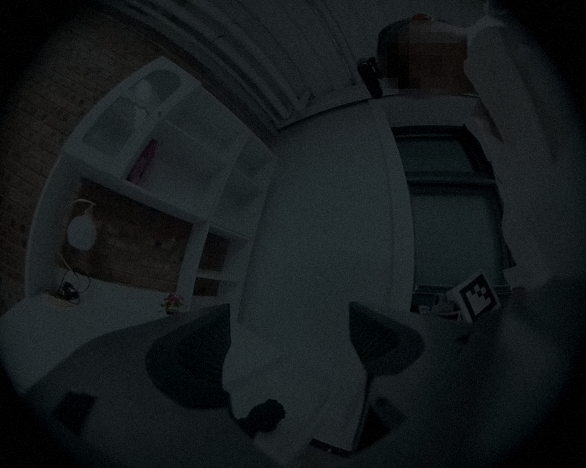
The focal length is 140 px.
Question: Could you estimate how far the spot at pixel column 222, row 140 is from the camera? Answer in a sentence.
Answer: The spot at pixel column 222, row 140 appears at a camera distance of 798 mm.

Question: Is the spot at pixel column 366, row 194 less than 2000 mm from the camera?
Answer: yep

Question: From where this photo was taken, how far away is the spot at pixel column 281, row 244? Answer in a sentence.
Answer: The estimated depth of the spot at pixel column 281, row 244 from the camera is 916 mm.

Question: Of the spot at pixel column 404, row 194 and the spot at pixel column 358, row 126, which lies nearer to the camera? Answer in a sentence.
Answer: When the spot at pixel column 404, row 194 and the spot at pixel column 358, row 126 are compared by distance to the camera, the closer is the spot at pixel column 404, row 194.

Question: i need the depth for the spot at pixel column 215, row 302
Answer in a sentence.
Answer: In camera coordinates, the spot at pixel column 215, row 302 has a depth of 808 mm.

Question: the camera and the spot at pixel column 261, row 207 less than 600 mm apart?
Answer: nope

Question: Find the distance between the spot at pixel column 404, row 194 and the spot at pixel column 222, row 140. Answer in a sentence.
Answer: The distance separating the spot at pixel column 404, row 194 and the spot at pixel column 222, row 140 is roughly 1184 mm.

